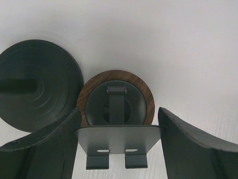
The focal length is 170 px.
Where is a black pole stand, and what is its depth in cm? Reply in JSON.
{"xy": [34, 85], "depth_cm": 18.8}
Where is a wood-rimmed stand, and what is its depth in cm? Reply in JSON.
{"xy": [116, 102], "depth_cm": 16.5}
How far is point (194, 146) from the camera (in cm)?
7.5
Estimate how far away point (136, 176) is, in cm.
21.7
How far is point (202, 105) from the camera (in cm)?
21.6
